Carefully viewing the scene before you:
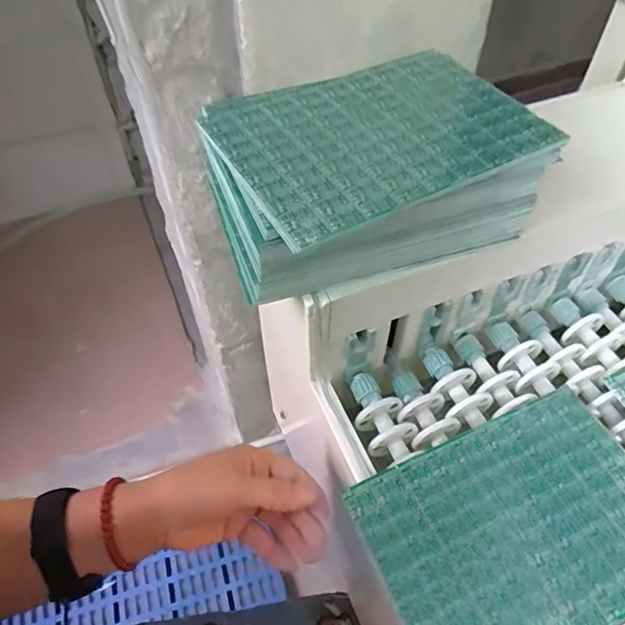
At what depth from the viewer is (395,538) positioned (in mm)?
340

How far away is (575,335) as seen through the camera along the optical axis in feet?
1.525

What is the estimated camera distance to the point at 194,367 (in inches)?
64.18

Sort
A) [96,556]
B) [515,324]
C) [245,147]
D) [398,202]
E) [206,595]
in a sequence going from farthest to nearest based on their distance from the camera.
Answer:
[206,595]
[515,324]
[96,556]
[245,147]
[398,202]

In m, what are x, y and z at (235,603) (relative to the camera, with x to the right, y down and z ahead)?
(-0.089, 0.334, 0.595)

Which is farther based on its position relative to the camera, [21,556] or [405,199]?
[21,556]

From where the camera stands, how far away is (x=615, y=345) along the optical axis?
0.465 m

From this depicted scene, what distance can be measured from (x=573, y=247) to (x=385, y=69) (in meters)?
0.211

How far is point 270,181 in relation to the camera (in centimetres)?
30.2

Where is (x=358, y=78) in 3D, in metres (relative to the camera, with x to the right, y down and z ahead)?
(0.033, -0.170, 0.376)

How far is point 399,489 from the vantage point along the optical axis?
35.9cm

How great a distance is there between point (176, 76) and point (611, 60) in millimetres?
508

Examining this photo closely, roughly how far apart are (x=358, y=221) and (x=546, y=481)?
0.233 metres

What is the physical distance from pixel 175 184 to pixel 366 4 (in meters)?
0.332

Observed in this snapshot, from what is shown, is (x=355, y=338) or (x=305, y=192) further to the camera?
(x=355, y=338)

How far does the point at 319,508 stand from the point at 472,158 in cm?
27.0

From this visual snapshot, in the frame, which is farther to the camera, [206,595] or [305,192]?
[206,595]

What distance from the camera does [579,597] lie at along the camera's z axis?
0.317 m

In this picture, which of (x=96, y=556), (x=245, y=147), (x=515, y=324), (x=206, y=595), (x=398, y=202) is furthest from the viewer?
(x=206, y=595)

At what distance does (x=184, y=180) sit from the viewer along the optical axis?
72.1cm

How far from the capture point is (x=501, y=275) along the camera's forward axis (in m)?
0.418

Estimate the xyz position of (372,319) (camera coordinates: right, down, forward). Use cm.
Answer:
(4.5, 0.5, 38.7)

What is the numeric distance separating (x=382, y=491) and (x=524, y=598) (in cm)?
10.5
